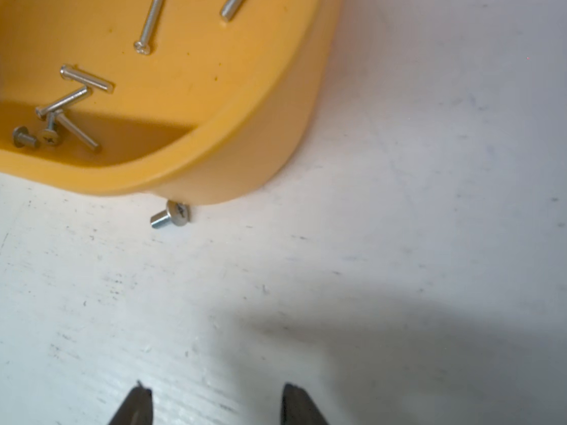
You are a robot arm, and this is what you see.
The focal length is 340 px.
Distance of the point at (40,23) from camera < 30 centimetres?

Yes

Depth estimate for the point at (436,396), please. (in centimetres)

Estimated at 11.4 centimetres.

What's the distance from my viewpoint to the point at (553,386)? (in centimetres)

Estimated at 11.1 centimetres.

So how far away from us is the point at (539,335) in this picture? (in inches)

Approximately 4.5 inches.

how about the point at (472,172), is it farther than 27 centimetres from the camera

No

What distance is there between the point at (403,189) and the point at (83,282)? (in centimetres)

It's about 13.5 centimetres.

